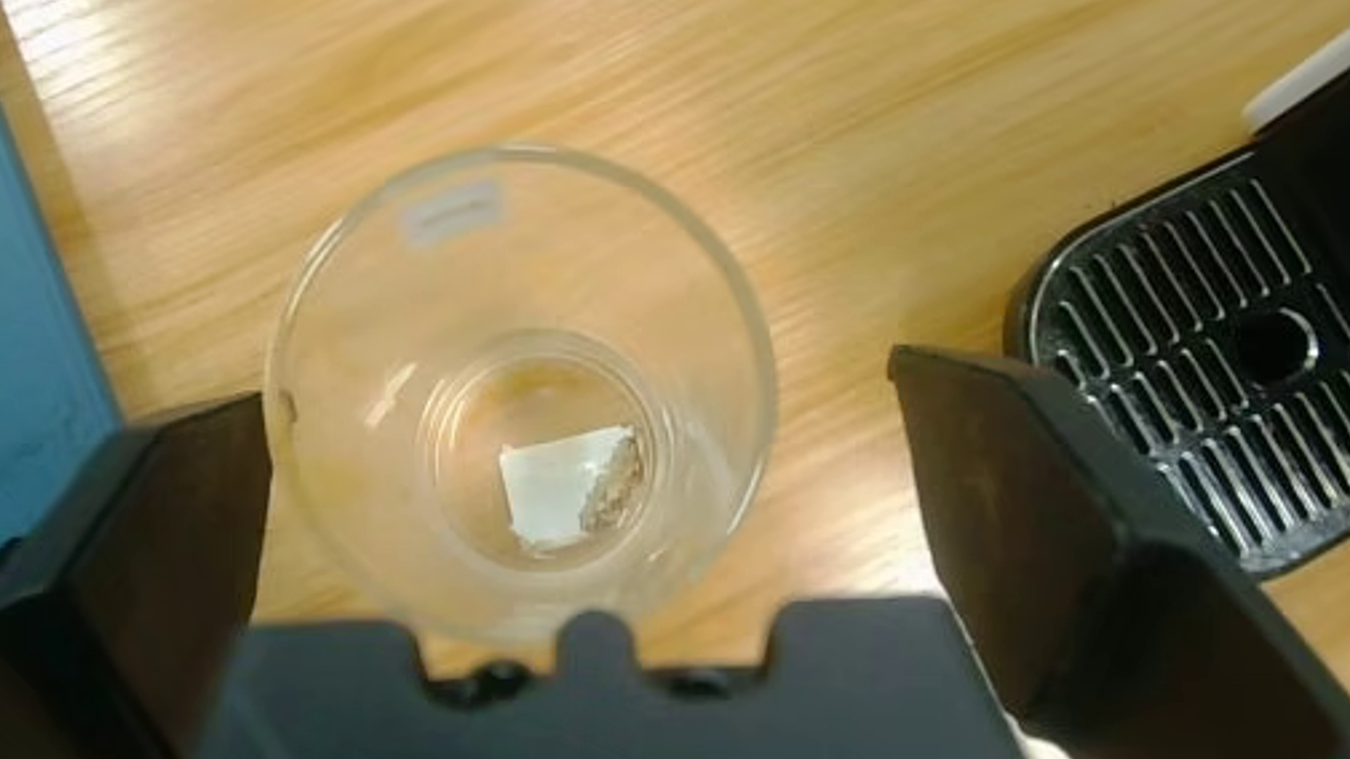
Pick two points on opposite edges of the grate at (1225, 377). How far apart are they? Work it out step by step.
Physical span ≈ 8.3 cm
Edge pixels: (1108, 219), (1340, 533)
Span in pixels = √((1340 − 1108)² + (533 − 219)²) = 390 px
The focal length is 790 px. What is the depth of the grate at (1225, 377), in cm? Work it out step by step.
Depth = focal length × physical span ÷ span in pixels = 790 × 8.3 ÷ 390 = 16.8 cm
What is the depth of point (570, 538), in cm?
18.9
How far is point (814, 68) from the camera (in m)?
0.21
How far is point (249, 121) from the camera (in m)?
0.20
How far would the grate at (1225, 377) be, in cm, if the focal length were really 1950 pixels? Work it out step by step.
Depth = focal length × physical span ÷ span in pixels = 1950 × 8.3 ÷ 390 = 41.5 cm
